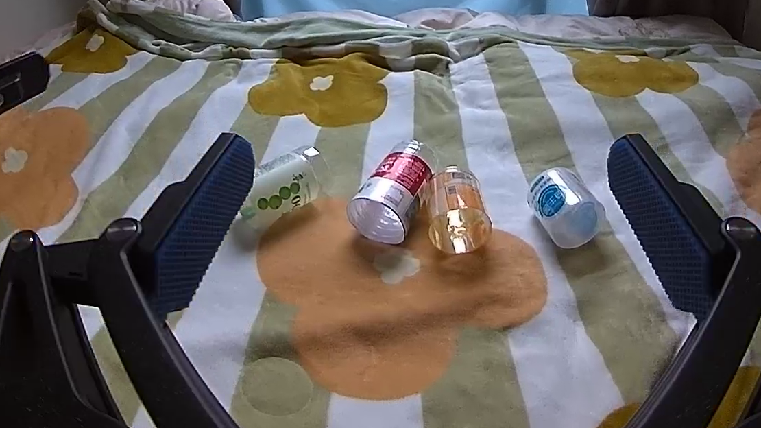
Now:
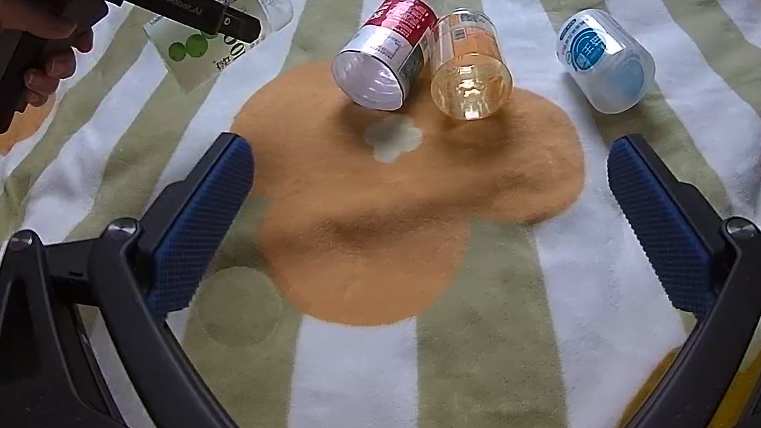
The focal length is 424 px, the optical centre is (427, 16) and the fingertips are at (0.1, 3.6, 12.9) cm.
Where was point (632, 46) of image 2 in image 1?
[588, 198]
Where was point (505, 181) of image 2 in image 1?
[485, 299]
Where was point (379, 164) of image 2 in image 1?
[386, 285]
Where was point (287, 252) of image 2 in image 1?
[316, 347]
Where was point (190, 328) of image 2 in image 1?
[235, 401]
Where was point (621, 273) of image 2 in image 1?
[573, 361]
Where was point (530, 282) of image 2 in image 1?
[505, 369]
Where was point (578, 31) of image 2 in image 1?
[545, 186]
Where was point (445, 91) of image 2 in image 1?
[439, 231]
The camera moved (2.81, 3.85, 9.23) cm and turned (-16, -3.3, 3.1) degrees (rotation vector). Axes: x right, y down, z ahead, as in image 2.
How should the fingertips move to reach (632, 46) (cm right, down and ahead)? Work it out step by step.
Same point in image 1: (588, 198)
Lens distortion: too large to triangulate
Estimated depth ≈ 28.5 cm
Right of the camera ≈ 15.1 cm
Down from the camera ≈ 2.3 cm
From the fingertips = (right, down, depth) - fingertips = (15.1, 2.3, 28.5) - (0.1, 3.6, 12.9) = (15.0, -1.3, 15.6) cm
Between the fingers? no
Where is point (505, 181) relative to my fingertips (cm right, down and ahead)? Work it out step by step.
Same point in image 1: (485, 299)
Lens distortion: too large to triangulate
Estimated depth ≈ 26.3 cm
Right of the camera ≈ 5.2 cm
Down from the camera ≈ 11.0 cm
From the fingertips = (right, down, depth) - fingertips = (5.2, 11.0, 26.3) - (0.1, 3.6, 12.9) = (5.1, 7.4, 13.4) cm
Between the fingers? no
